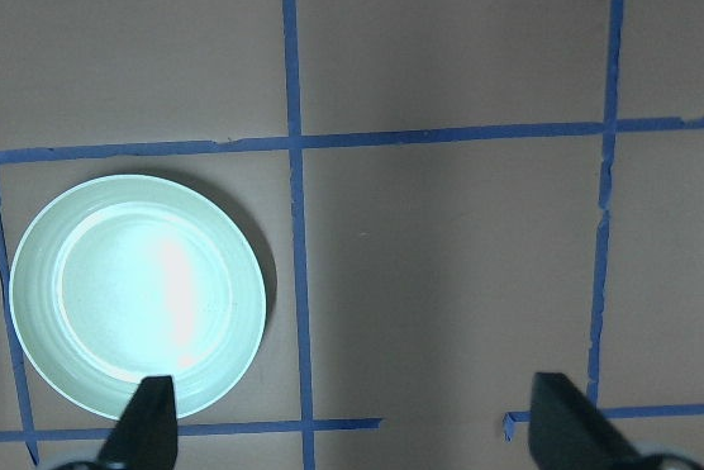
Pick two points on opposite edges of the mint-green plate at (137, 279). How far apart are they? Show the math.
Actual size ~ 19.6 cm
Edges: (9, 298), (263, 293)
Size in pixels = sqrt((263 - 9)**2 + (298 - 293)**2) = 254 px
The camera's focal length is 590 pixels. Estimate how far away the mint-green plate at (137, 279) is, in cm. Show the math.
Distance = focal length * actual size / size in pixels = 590 * 19.6 / 254 = 45.5 cm
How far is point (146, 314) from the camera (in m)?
0.478
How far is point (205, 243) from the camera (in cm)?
46.2
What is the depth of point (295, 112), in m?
0.447
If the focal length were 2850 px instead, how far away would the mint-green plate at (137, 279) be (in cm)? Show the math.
Distance = focal length * actual size / size in pixels = 2850 * 19.6 / 254 = 219.9 cm
